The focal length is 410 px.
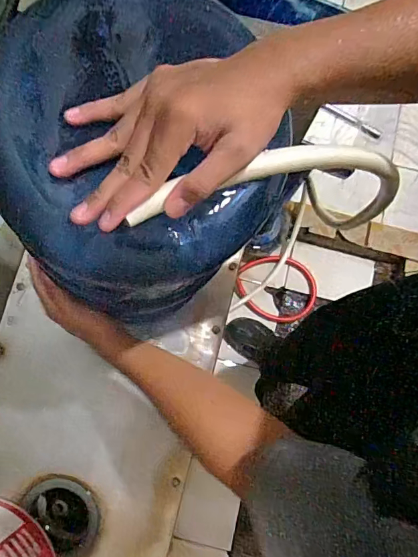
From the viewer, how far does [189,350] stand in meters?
0.684

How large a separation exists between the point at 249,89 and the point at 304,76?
40 mm

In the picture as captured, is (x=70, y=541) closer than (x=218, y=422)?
No

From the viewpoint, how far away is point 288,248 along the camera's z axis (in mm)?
1512

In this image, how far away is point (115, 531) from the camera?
587 millimetres

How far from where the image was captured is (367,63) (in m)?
0.323

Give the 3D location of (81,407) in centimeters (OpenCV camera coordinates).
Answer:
(-21.2, 21.8, 64.5)

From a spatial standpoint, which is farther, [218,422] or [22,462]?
[22,462]

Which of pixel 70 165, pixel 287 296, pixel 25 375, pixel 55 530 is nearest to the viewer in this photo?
pixel 70 165

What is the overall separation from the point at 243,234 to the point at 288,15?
579 millimetres

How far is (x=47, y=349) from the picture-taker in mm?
670

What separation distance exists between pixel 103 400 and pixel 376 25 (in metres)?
0.577

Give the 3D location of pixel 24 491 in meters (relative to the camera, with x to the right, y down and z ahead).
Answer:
(-0.288, 0.336, 0.577)

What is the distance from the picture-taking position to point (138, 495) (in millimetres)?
612

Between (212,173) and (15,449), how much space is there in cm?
55.9

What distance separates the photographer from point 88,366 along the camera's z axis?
2.227 feet

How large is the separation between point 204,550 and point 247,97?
4.353 ft

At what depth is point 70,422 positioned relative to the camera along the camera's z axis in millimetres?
631

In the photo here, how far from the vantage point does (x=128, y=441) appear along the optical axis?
0.637m

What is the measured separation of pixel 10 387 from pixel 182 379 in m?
0.334

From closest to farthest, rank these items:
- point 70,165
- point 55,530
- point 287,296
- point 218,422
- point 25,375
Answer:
point 70,165, point 218,422, point 55,530, point 25,375, point 287,296

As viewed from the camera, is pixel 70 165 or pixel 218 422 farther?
pixel 218 422

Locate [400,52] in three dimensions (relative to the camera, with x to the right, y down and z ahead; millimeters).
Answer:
(127, -150, 327)
